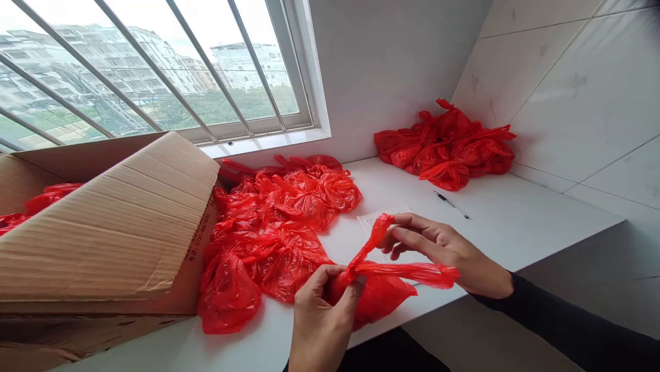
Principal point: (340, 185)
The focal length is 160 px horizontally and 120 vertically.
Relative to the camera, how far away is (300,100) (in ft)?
2.122

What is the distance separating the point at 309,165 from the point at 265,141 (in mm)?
254

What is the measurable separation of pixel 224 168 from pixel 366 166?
51.1 centimetres

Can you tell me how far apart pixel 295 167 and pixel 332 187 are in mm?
214

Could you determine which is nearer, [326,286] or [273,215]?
[326,286]

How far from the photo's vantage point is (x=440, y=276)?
0.137 meters

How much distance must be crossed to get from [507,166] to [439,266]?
667 millimetres

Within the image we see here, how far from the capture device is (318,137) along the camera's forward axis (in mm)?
661

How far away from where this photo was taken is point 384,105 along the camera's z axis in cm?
64.2

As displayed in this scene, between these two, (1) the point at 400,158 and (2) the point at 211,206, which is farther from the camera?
(1) the point at 400,158

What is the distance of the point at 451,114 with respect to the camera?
1.873 feet

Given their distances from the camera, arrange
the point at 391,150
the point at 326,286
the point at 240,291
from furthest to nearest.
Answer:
the point at 391,150, the point at 240,291, the point at 326,286

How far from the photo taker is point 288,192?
0.500m

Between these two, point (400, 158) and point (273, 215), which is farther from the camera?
point (400, 158)

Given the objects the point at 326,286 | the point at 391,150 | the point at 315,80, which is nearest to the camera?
the point at 326,286

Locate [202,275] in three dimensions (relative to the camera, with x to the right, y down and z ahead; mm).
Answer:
(-268, 231, 315)

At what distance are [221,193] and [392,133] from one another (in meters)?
0.659

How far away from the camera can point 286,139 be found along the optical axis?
695 mm

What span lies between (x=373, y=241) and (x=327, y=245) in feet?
0.927

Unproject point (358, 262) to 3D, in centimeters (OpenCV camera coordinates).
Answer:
(2.2, 12.7, 20.2)

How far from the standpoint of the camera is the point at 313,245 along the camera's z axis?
369mm

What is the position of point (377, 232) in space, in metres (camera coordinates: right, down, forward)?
(0.044, 0.072, 0.190)

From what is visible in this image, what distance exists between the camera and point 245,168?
56.1 centimetres
